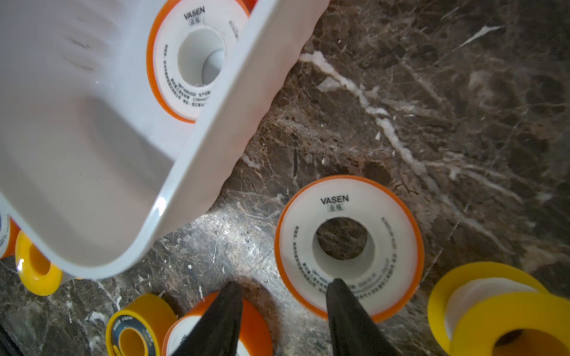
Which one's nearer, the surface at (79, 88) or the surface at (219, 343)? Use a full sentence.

Between the surface at (79, 88) and the surface at (219, 343), the one that comes first in depth is the surface at (219, 343).

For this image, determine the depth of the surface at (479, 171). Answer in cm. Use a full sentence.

The surface at (479, 171) is at a depth of 10.5 cm.

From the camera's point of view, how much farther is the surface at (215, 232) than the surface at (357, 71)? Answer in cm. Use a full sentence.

The depth gap between the surface at (357, 71) and the farther surface at (215, 232) is 3.1 cm.

